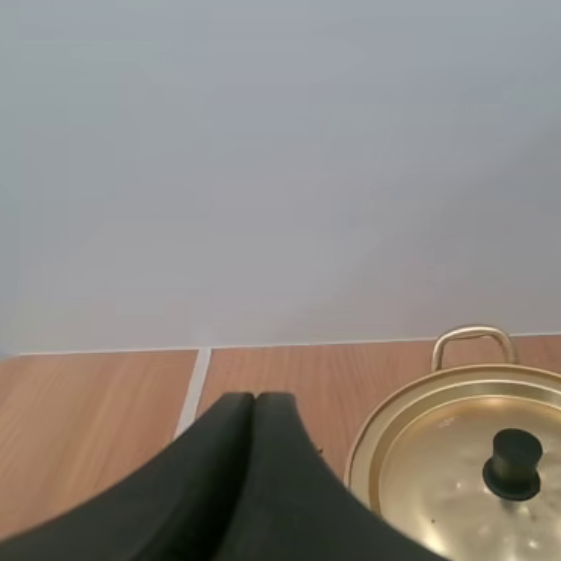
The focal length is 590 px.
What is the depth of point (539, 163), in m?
0.408
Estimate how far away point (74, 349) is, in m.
0.527
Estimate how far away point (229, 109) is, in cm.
39.5
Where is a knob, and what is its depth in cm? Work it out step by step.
Location: (513, 465)
Endpoints: (510, 499), (514, 428)
Span in the image = √((514 - 510)² + (499 - 428)²) = 71 px
Physical span ≈ 3.3 cm
Depth = focal length × physical span / span in the image = 590 × 3.3 / 71 = 27.4 cm
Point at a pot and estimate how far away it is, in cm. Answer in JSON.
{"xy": [551, 516], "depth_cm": 27.0}
